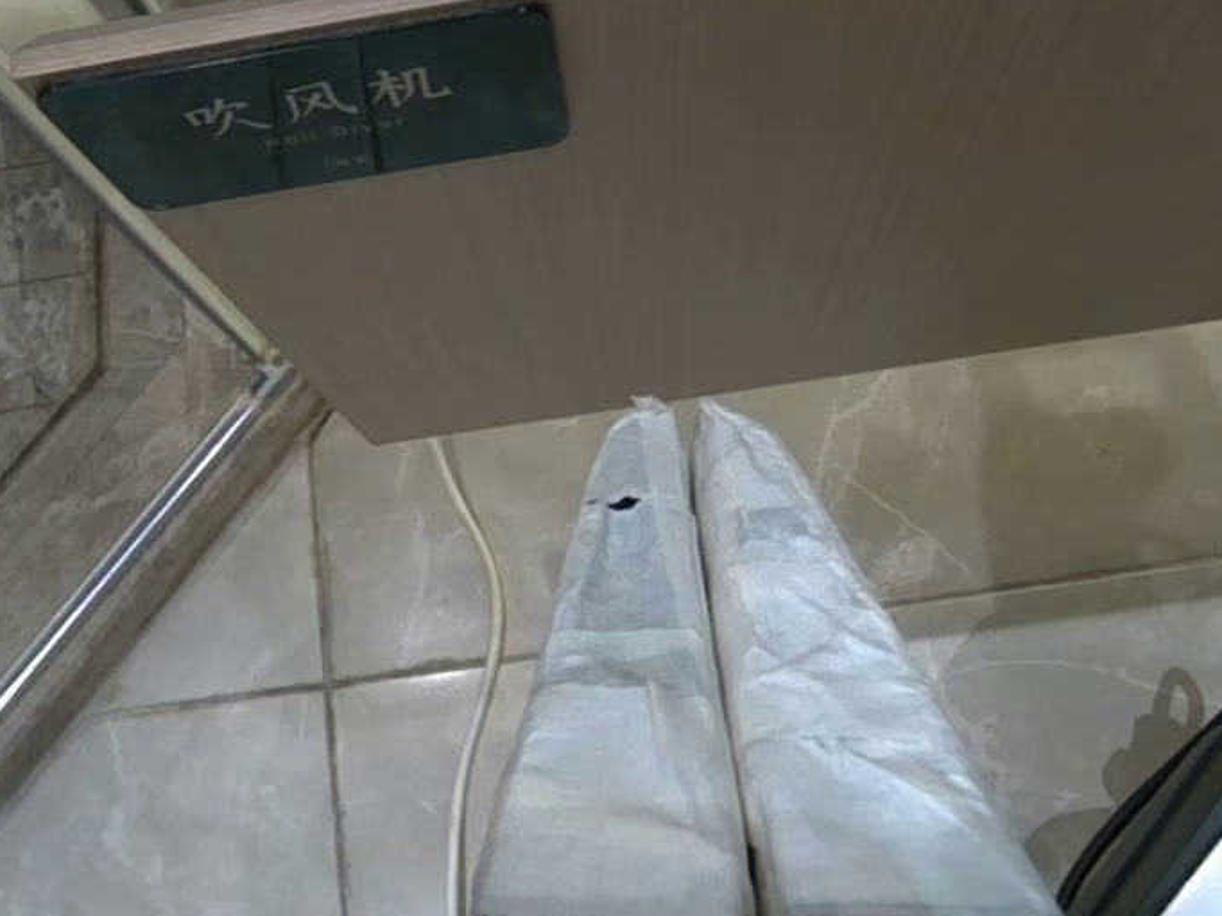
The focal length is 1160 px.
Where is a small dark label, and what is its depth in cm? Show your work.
Position in the image: (432, 92)
Edge pixels: (84, 151), (558, 72)
Span in pixels = √((558 - 84)² + (151 - 72)²) = 481 px
Physical span ≈ 9.7 cm
Distance = focal length × physical span / span in pixels = 1160 × 9.7 / 481 = 23.4 cm
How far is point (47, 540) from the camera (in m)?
0.611
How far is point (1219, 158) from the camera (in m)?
0.296
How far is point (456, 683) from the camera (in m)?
0.617
